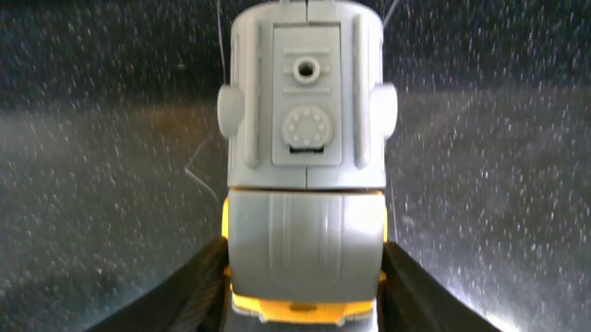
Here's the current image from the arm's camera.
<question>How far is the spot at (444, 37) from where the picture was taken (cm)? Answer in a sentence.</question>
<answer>The spot at (444, 37) sits 15.3cm from the camera.</answer>
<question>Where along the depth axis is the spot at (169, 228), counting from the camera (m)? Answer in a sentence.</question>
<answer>The spot at (169, 228) is at a depth of 0.153m.</answer>
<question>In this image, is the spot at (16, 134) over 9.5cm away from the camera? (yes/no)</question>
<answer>yes</answer>
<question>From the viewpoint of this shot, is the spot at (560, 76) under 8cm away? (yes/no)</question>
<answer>no</answer>
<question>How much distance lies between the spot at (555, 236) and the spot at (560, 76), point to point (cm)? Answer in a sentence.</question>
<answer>In the real scene, the spot at (555, 236) and the spot at (560, 76) are separated by 7.7cm, point to point.</answer>
